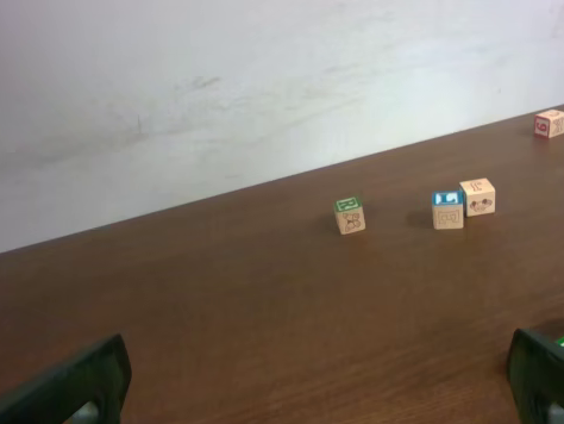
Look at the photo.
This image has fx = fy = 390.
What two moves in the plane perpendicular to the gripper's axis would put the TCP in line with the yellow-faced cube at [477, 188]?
right: 0.170 m and down: 0.086 m
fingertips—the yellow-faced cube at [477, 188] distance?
0.372 m
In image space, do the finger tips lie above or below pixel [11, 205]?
below
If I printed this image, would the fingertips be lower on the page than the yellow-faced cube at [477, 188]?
yes
